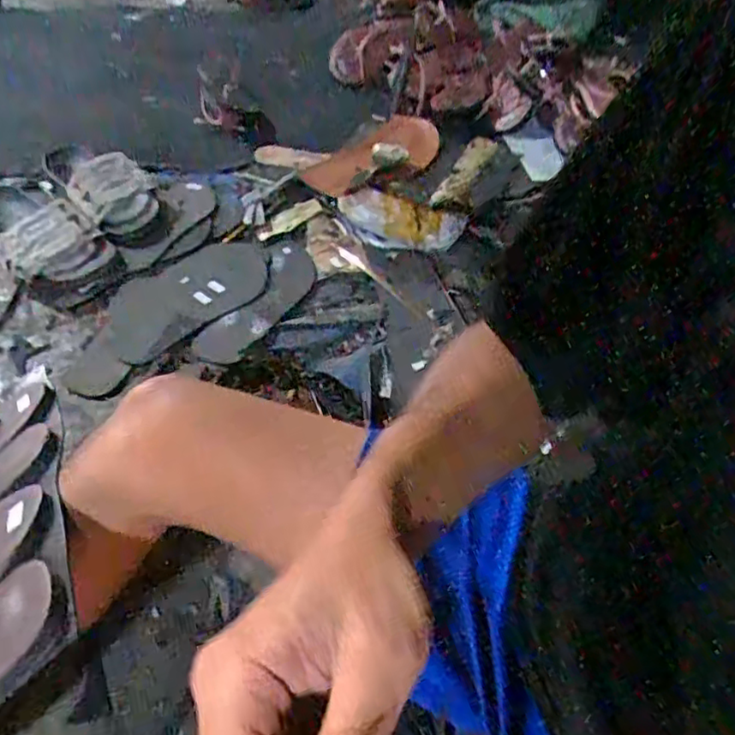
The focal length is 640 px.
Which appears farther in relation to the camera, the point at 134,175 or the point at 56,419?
the point at 134,175

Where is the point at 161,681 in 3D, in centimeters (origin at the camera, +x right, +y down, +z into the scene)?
(-16.4, 25.0, 50.6)

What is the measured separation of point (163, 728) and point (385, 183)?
719 millimetres

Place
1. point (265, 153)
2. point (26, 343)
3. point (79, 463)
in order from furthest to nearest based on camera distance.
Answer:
point (265, 153), point (26, 343), point (79, 463)

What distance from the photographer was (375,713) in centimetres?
18.2

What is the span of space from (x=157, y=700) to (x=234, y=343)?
1.396 feet

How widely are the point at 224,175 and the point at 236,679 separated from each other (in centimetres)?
95.4

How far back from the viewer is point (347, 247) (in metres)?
0.930

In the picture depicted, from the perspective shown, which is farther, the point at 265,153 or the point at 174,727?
the point at 265,153

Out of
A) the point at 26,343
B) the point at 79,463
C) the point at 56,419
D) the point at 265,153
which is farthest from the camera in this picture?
the point at 265,153

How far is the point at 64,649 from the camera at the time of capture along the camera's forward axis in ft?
1.578

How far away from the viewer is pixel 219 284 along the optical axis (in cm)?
84.0

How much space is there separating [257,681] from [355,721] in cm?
3.3

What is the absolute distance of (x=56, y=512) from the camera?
0.452 metres

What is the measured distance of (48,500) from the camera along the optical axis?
452 mm

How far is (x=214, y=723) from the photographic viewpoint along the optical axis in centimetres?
18.4

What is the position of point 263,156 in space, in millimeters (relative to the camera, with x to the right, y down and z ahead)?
(-174, -354, 1065)

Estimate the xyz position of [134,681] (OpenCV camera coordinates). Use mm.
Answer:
(-183, 247, 500)

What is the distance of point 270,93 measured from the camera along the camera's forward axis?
1115 millimetres

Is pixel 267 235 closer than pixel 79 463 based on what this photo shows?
No

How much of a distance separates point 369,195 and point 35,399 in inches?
21.38

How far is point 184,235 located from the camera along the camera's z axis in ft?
3.058

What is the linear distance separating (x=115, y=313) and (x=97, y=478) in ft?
1.331
